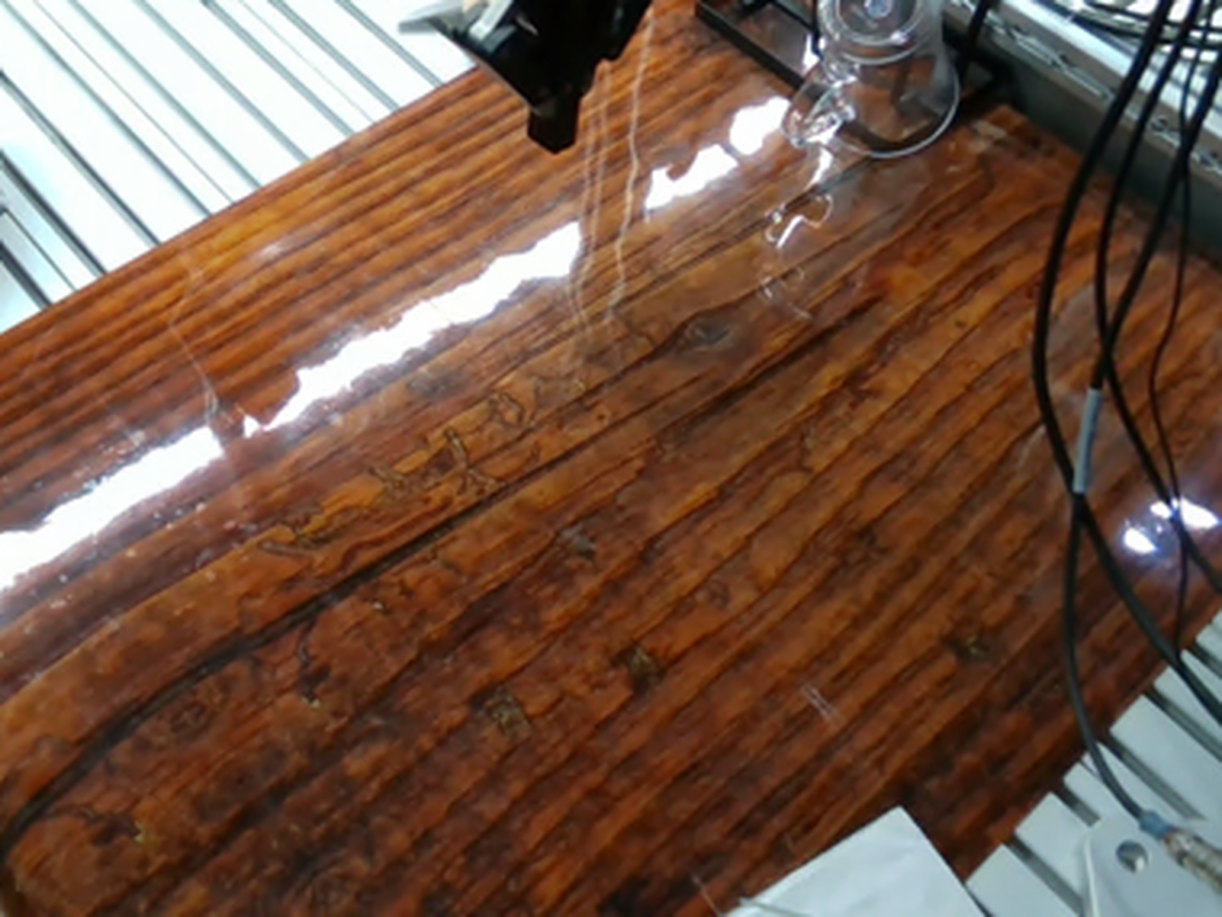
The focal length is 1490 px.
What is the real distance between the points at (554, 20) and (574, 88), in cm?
5.0
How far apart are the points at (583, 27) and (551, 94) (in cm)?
3.7
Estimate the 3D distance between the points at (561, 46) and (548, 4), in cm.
2.4
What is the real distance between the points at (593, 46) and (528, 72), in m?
0.044
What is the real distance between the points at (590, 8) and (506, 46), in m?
0.055
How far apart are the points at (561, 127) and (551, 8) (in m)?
0.077
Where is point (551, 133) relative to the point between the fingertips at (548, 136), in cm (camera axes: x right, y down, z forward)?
0.1, 0.1, -1.4
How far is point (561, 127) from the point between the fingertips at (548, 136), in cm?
1.9
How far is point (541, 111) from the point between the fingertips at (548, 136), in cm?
2.9
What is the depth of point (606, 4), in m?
0.680
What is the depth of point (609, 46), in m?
0.712
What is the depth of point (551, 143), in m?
0.734
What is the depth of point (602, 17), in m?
0.684
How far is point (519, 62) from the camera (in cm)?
66.6
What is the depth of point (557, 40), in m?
0.676
